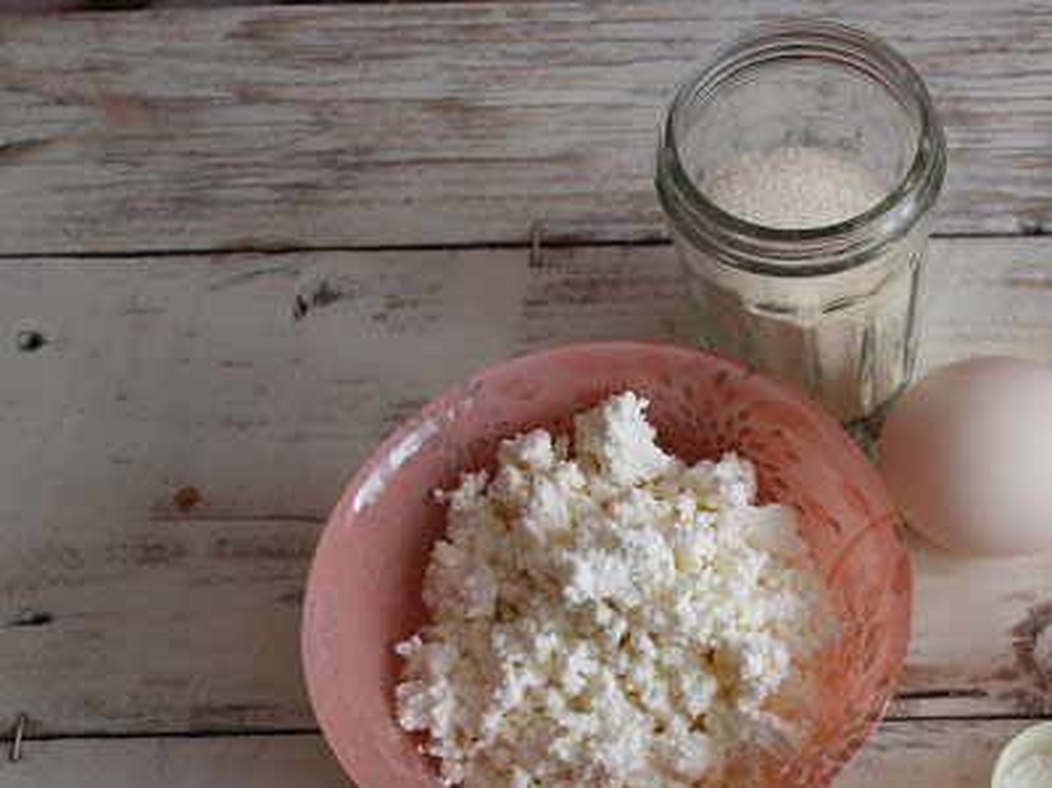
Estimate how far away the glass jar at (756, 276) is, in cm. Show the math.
Endpoints: (830, 21), (832, 419)
Physical size ~ 8.9 cm
Apparent size = sqrt((832 - 830)**2 + (419 - 21)**2) = 398 px
Focal length ~ 2340 px
Distance = focal length * physical size / apparent size = 2340 * 8.9 / 398 = 52.3 cm
